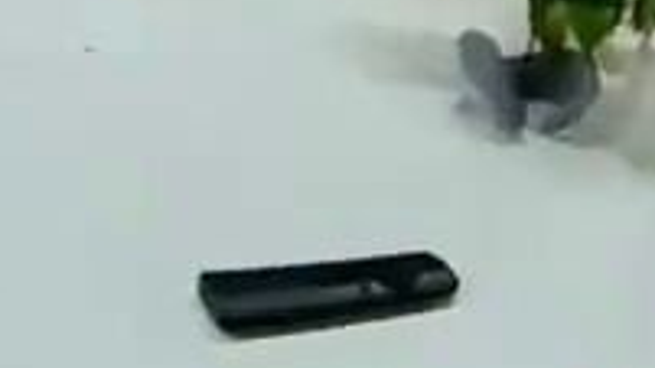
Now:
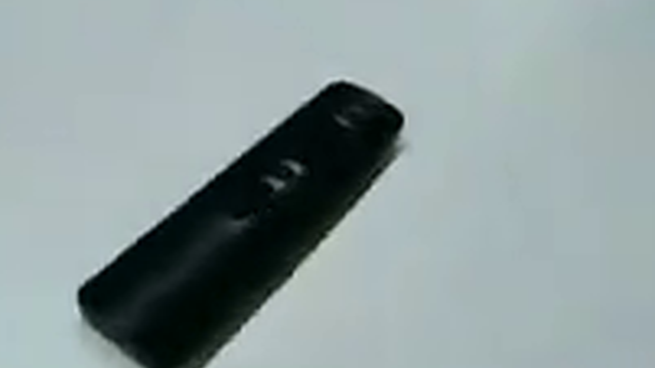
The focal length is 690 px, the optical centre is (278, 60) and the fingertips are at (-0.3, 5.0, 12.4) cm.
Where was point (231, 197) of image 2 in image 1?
[317, 272]
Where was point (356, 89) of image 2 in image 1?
[437, 262]
